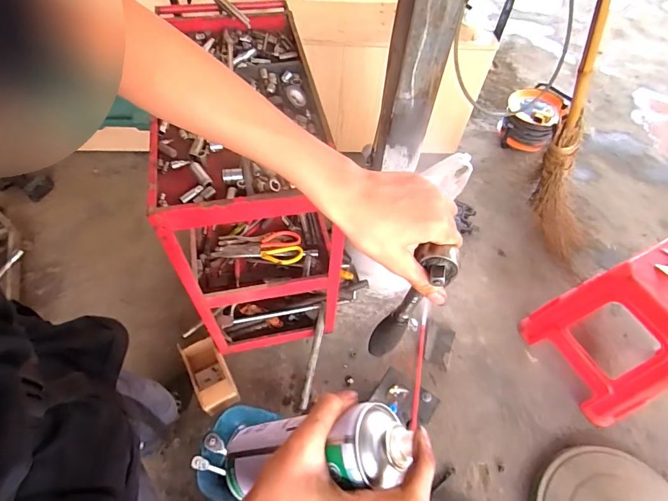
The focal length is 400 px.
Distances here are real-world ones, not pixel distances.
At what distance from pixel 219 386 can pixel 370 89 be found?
1.206 metres

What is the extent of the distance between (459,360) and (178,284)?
1052mm

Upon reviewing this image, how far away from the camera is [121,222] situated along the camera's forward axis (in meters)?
1.664

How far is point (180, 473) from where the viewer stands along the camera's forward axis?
1.186 metres

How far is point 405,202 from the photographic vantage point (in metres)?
0.333

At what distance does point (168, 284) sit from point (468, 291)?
114.5cm

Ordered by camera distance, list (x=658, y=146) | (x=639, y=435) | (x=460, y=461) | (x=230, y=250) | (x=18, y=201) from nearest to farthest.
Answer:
(x=230, y=250) → (x=460, y=461) → (x=639, y=435) → (x=18, y=201) → (x=658, y=146)

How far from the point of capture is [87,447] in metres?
0.364

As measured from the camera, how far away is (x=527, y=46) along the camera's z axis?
7.948ft

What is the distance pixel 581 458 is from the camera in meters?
1.199

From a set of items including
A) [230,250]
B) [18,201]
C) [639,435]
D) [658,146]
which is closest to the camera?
[230,250]

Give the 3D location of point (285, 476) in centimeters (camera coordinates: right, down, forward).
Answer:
(-3.3, 15.7, 28.0)

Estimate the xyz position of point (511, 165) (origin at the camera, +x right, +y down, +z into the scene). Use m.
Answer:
(0.788, -0.376, 1.792)

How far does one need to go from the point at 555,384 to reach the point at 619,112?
1.692 m

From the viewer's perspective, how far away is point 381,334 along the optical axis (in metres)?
0.496

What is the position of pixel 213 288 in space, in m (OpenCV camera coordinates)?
(-0.312, 0.098, 1.047)

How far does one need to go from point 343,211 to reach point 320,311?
3.185ft

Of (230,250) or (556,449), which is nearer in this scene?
(230,250)

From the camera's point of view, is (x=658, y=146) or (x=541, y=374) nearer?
(x=541, y=374)

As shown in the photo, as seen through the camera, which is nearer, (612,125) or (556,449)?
(556,449)

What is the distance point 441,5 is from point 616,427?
1.384m

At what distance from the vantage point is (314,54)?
4.800ft

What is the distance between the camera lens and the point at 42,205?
1.623 meters
